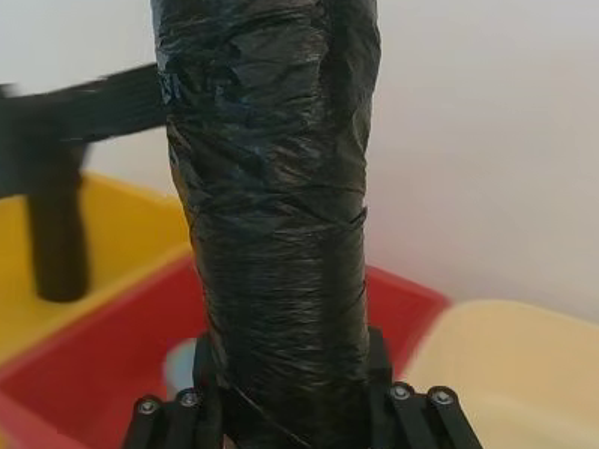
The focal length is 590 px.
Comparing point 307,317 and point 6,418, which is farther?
point 6,418

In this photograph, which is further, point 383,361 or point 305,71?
point 383,361

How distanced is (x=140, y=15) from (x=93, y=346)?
0.340 metres

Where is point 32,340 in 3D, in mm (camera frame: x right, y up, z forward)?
(-149, -64, 319)

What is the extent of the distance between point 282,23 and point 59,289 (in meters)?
0.399

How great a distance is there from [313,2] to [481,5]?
32.3 centimetres

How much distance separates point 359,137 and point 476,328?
0.290 m

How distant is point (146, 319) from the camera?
1.236 feet

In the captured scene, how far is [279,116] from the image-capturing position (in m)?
0.125

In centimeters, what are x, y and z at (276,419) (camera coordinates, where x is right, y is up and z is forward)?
(-0.6, -4.9, 14.8)

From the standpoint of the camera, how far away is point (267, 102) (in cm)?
12.4

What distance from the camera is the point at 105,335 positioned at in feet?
1.145

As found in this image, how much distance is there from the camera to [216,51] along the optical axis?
121 millimetres

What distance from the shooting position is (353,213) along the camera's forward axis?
140mm

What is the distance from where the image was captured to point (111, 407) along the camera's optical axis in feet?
1.200

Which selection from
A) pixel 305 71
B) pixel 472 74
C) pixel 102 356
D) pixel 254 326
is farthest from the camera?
pixel 472 74

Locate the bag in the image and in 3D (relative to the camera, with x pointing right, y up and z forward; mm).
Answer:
[263, 159], at (-8, 14, 128)

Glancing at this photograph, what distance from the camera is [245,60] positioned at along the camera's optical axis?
4.74 inches
